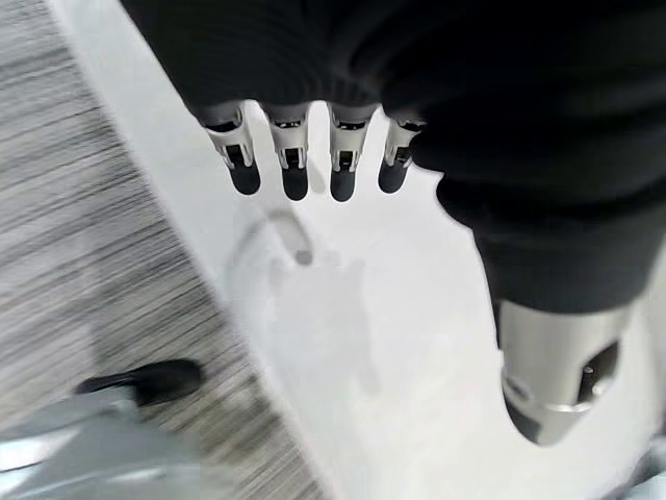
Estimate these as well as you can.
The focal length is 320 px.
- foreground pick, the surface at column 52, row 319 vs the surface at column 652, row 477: the surface at column 652, row 477
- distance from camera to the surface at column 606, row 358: 7.0 cm
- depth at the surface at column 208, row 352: 55.7 cm
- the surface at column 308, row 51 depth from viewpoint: 6.6 cm
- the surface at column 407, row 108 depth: 6.6 cm
